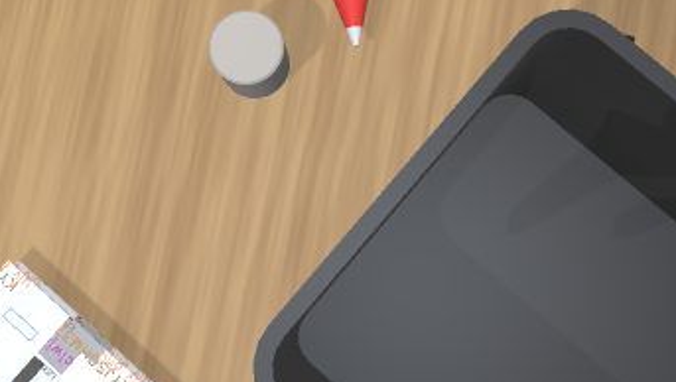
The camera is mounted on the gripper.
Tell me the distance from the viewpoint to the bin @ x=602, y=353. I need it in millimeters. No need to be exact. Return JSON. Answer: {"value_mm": 272}
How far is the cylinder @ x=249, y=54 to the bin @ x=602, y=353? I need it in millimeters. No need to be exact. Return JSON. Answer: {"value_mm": 151}
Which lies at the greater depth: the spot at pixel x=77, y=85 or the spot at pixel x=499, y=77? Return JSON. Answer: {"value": "spot at pixel x=77, y=85"}
